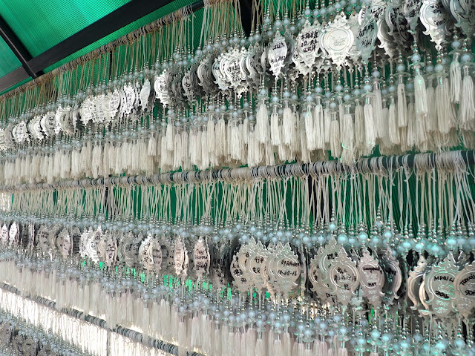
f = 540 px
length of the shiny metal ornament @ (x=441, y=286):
8 cm
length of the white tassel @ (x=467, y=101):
7 cm
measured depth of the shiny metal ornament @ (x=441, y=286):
66 cm
